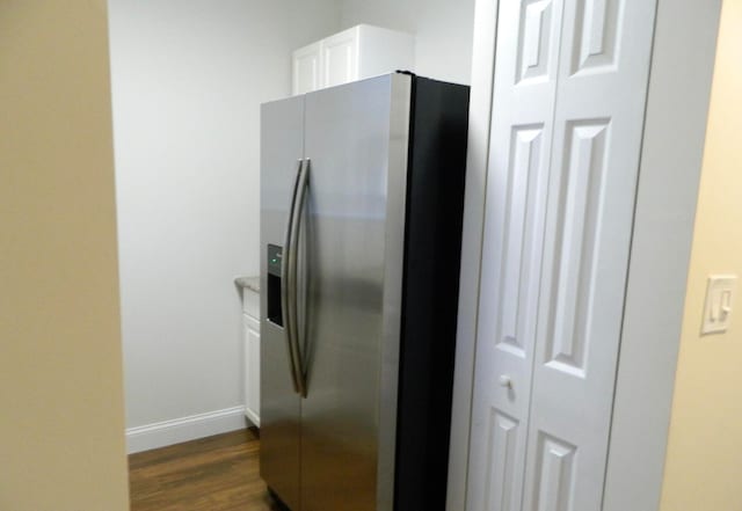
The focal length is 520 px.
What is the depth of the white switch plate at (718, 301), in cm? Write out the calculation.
Endpoints: (722, 274), (713, 334)
Physical size ≈ 13.5 cm
Apparent size = sqrt((722 - 713)^2 + (334 - 274)^2) = 61 px
Distance = focal length * physical size / apparent size = 520 * 13.5 / 61 = 115.1 cm
